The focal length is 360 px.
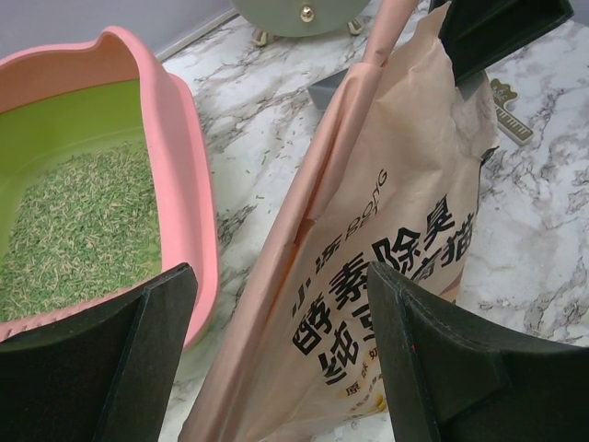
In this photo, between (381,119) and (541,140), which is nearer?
(381,119)

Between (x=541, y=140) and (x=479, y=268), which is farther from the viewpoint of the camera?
(x=541, y=140)

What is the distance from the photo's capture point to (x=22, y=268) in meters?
0.398

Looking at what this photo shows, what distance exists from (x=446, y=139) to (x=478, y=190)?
4.6cm

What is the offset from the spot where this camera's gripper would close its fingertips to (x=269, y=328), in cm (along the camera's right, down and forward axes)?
(-0.2, 1.3, -3.7)

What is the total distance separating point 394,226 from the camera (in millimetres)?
156

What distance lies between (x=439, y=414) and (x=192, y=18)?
704 mm

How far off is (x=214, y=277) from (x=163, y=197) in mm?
77

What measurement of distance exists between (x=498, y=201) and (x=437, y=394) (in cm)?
37.9

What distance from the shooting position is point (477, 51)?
203mm

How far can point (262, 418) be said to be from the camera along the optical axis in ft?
0.493

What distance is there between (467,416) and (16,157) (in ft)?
1.834

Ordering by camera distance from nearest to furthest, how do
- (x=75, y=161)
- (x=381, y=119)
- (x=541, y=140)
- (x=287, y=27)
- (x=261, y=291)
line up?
(x=261, y=291)
(x=381, y=119)
(x=541, y=140)
(x=75, y=161)
(x=287, y=27)

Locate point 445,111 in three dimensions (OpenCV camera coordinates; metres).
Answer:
(0.062, -0.047, 0.149)

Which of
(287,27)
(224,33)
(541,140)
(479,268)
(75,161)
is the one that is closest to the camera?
(479,268)

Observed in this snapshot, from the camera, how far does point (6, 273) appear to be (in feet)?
1.305

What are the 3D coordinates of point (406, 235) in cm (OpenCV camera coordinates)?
(4.8, 0.4, 16.0)

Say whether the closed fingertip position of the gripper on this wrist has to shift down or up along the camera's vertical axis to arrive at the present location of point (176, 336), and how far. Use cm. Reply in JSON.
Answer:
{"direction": "down", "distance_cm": 2.0}

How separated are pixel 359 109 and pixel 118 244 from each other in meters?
0.380

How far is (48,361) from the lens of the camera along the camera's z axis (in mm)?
61

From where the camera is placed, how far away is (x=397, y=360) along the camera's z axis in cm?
10.9

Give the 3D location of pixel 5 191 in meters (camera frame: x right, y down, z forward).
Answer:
(-0.362, -0.043, 0.442)

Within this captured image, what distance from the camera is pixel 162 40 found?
0.603 meters

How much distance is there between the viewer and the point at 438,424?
0.255ft

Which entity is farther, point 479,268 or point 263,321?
point 479,268

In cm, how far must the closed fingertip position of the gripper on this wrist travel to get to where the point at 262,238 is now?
25.2

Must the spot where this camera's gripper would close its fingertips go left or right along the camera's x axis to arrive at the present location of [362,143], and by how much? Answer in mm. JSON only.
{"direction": "right", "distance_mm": 30}
